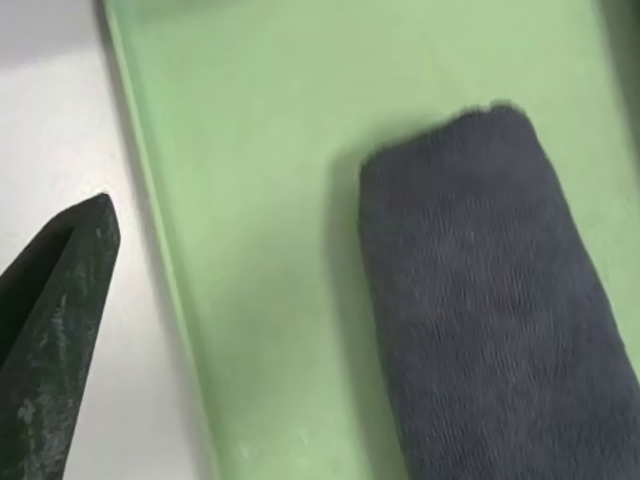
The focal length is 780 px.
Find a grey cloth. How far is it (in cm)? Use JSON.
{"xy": [529, 435], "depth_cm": 21.0}
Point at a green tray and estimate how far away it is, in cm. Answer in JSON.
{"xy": [342, 0], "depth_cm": 28.4}
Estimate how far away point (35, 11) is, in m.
0.284
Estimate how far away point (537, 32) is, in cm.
28.3
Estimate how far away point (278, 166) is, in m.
0.269
